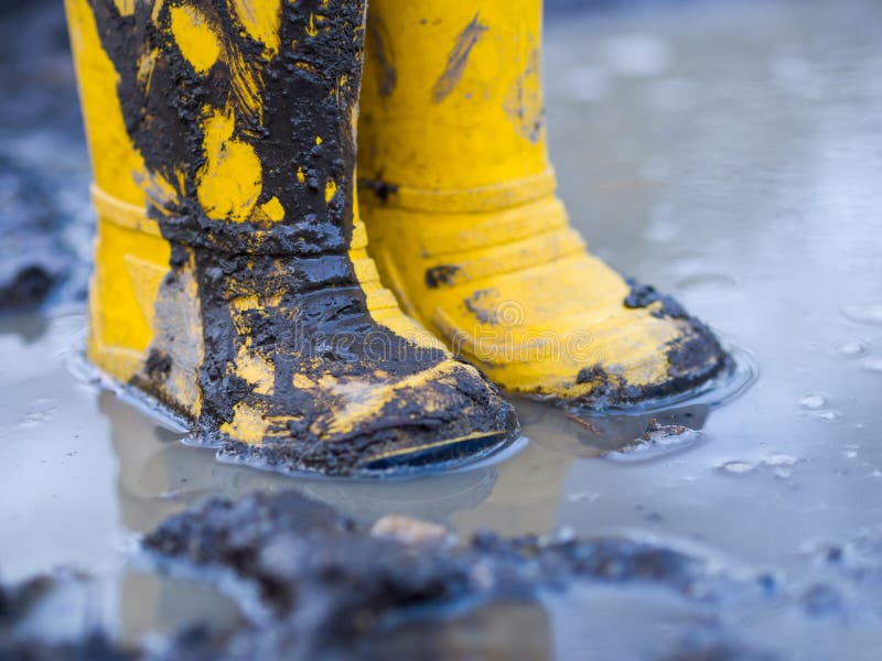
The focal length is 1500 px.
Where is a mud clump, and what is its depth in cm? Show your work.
Position in the image: (656, 442)
Edges: (604, 455), (700, 432)
Size in the image = sqrt((700 - 604)^2 + (455 - 432)^2) = 99 px
Actual size ≈ 3.8 cm
Distance from the camera = focal length * actual size / size in the image = 1500 * 3.8 / 99 = 57.6 cm
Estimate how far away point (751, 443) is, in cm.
57.6
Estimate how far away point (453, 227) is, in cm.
65.2
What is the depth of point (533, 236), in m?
0.654
